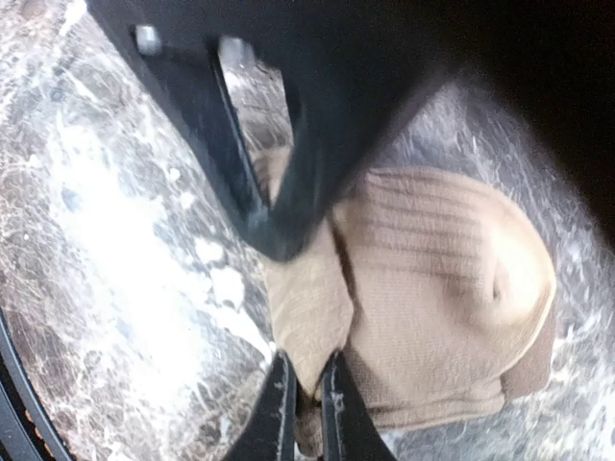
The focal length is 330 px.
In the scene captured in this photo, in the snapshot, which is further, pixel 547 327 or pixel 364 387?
pixel 547 327

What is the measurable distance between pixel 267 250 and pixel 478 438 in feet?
0.407

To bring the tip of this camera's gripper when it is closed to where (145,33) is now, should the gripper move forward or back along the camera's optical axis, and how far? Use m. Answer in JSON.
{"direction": "back", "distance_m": 0.037}

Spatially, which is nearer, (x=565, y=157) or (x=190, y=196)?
(x=190, y=196)

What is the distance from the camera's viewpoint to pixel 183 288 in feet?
0.345

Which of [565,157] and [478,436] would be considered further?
[565,157]

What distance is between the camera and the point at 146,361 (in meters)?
0.101

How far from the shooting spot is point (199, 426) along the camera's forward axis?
0.328ft

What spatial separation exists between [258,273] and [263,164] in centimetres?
3.7

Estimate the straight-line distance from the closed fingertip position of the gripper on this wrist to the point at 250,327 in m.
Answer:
0.031

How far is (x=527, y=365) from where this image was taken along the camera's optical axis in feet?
0.371

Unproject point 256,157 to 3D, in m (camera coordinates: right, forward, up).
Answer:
(-0.015, 0.112, 0.026)

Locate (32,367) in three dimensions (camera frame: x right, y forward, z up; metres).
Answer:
(-0.106, 0.094, -0.054)

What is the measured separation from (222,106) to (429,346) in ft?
0.318

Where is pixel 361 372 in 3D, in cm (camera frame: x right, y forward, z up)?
(2.0, 9.6, -4.4)

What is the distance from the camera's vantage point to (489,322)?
4.32 inches

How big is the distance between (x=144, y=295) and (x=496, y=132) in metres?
0.159

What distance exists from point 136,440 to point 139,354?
0.117ft

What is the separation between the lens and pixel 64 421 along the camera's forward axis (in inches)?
3.68

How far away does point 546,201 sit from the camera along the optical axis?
125 mm

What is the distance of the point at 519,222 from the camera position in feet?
0.390

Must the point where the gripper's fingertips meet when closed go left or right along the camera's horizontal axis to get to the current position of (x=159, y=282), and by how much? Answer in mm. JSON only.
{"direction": "left", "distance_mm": 48}

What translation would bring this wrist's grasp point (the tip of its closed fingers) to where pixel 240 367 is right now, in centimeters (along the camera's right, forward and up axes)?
(-2.1, 2.4, -1.6)

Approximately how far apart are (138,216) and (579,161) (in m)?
0.214

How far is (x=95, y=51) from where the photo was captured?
111 millimetres
